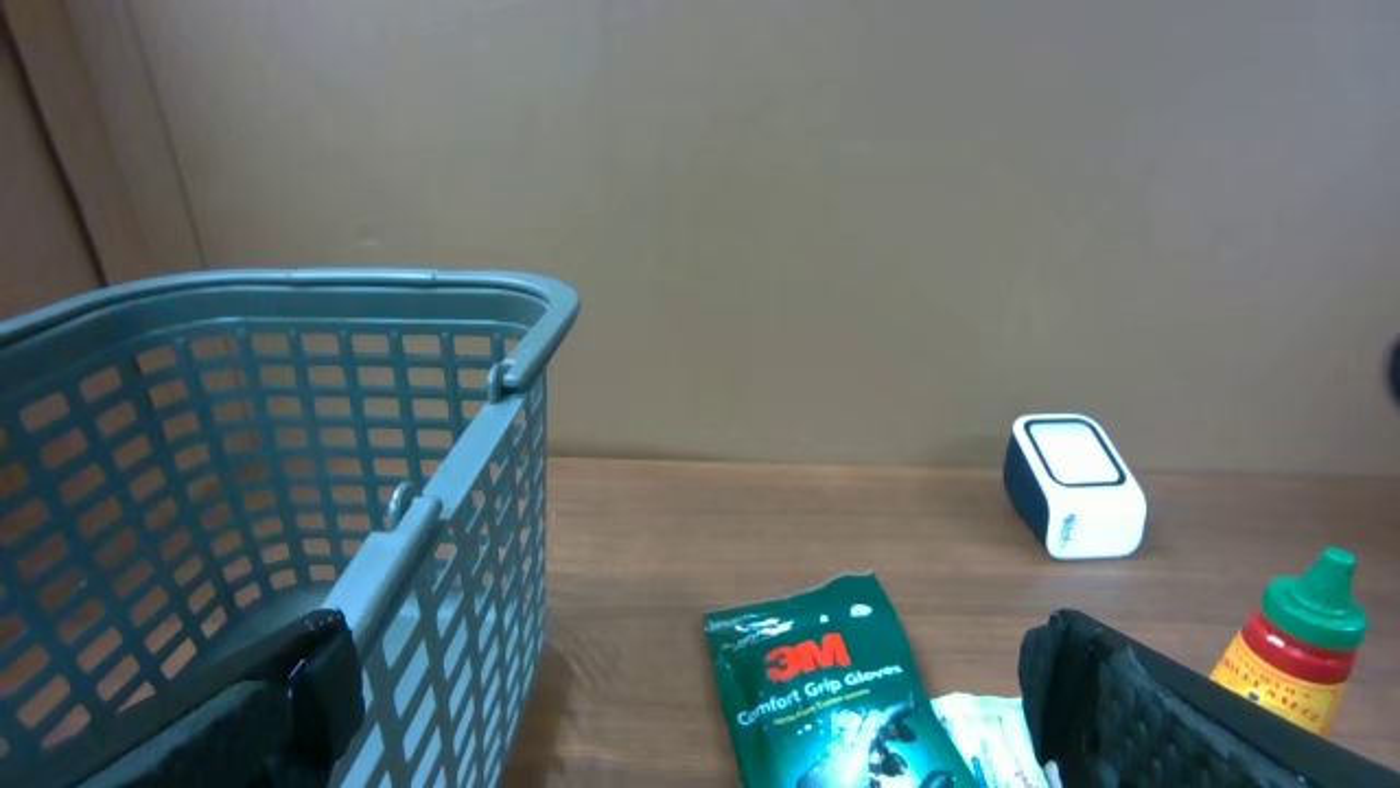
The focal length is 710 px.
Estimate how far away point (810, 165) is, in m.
0.653
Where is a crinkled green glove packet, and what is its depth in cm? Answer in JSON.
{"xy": [827, 714], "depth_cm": 44.2}
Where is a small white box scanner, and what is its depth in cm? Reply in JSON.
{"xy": [1072, 484], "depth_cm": 62.5}
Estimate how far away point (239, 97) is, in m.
0.665
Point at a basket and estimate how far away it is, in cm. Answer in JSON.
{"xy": [241, 406], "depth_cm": 50.6}
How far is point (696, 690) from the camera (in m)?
0.504
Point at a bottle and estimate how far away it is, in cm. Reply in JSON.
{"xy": [1291, 655], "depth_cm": 33.5}
